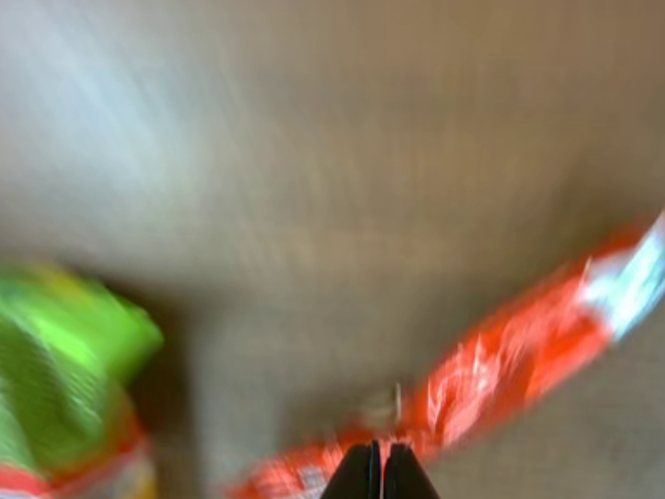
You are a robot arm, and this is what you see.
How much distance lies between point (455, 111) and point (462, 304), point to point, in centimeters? around 6 cm
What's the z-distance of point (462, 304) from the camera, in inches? around 6 in
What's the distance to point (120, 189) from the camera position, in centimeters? around 18 cm
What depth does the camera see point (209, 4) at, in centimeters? around 17 cm
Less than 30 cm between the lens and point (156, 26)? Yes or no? yes
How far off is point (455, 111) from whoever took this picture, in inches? around 6 in
